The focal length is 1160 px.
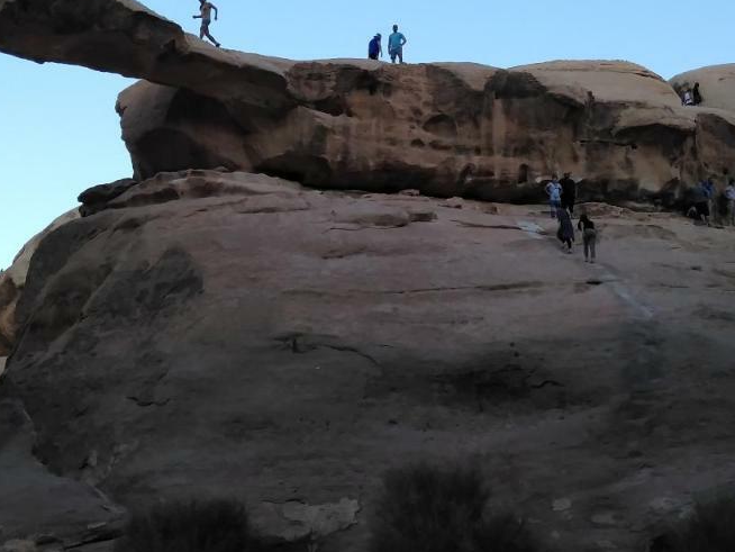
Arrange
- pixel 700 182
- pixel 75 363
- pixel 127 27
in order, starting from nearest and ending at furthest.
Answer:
pixel 75 363, pixel 127 27, pixel 700 182

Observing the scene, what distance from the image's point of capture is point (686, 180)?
70.1 ft

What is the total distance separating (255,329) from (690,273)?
5872mm

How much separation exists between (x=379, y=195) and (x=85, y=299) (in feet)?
19.1

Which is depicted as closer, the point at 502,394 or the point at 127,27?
the point at 502,394

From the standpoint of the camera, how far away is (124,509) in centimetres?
1159

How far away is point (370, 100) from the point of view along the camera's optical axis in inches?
788

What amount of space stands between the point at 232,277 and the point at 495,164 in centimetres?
756

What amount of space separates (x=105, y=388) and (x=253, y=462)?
2.44 m

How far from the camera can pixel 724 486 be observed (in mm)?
11057

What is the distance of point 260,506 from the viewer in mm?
11328

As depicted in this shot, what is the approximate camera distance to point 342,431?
12.2 metres

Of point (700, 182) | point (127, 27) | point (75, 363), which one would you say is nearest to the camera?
point (75, 363)

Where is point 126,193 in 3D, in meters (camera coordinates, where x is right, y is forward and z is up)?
(-3.73, 17.82, 1.27)

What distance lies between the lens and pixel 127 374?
13316 millimetres

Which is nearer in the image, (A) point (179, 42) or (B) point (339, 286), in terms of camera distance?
(B) point (339, 286)

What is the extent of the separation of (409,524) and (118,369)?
473 centimetres

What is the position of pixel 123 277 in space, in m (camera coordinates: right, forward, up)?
(-3.17, 14.97, -0.01)

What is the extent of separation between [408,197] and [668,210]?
16.7 ft

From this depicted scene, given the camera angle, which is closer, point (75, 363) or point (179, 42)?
point (75, 363)

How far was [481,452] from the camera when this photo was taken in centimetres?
1192

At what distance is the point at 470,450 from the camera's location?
39.3 feet

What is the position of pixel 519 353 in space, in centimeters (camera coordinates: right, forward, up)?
(170, 1297, -86)
